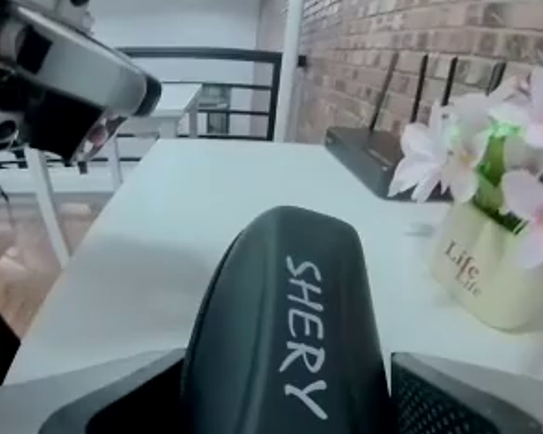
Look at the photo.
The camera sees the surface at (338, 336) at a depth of 0.094 m.
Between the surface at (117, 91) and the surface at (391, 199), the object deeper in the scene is the surface at (391, 199).
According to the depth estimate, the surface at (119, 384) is 0.069 m from the camera.
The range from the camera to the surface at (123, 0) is 3.720 m.
